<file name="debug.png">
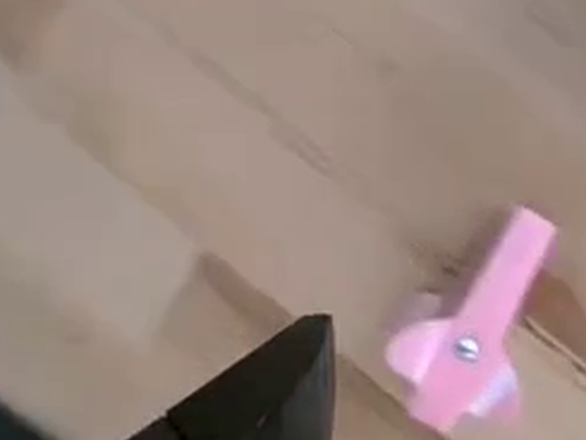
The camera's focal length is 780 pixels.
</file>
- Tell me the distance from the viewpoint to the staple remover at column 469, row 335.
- 16.5 cm
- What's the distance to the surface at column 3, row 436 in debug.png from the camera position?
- 27.4 cm
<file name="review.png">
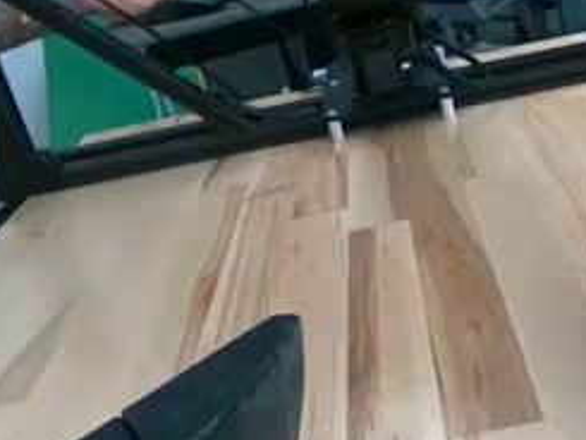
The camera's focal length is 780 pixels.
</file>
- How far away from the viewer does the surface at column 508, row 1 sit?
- 218.3 cm
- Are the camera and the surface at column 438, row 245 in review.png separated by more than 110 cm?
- No
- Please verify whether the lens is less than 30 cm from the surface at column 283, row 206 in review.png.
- No
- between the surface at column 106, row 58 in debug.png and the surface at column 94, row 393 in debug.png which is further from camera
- The surface at column 94, row 393 in debug.png
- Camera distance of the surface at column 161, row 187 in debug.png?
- 22.3 cm
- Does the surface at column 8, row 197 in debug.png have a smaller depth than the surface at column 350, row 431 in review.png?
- Yes
